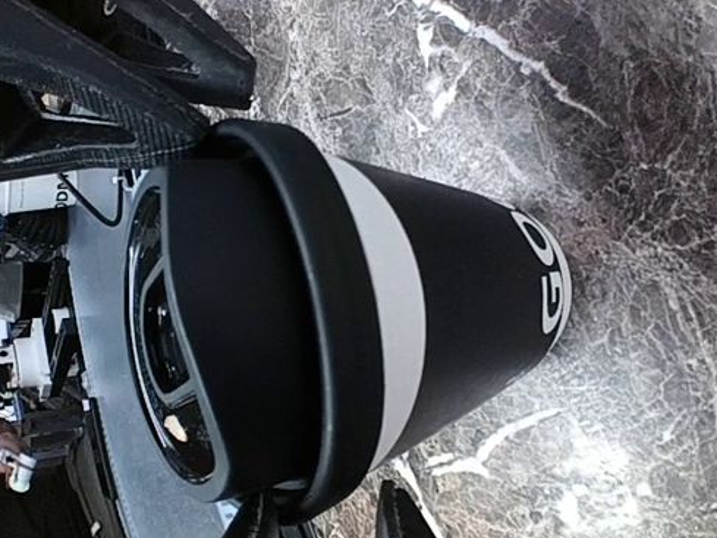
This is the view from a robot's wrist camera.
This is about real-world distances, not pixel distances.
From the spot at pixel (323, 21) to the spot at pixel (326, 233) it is 8.1 in.
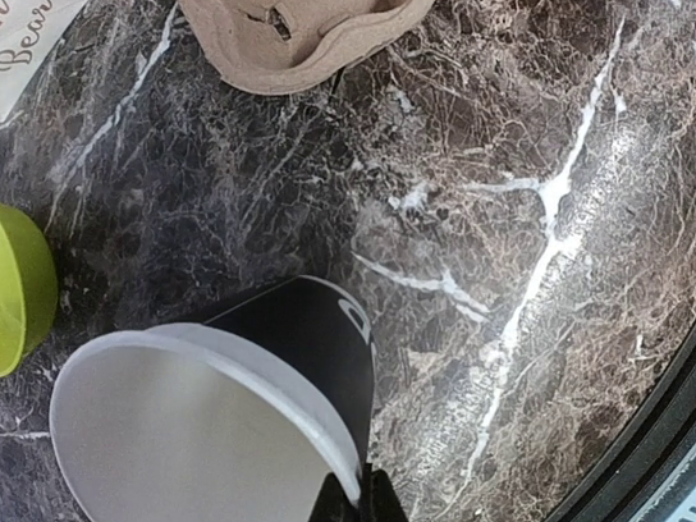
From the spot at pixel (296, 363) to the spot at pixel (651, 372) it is 8.0 in.
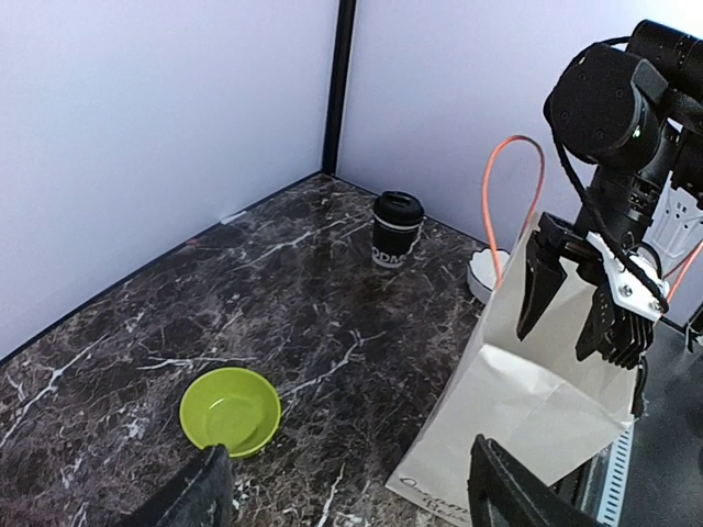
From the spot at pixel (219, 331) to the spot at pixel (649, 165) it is 21.2 in.
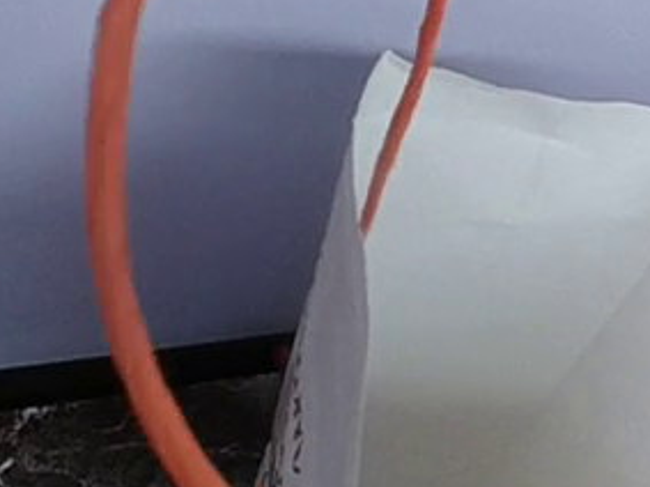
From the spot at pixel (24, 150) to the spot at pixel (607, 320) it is 9.5 in.
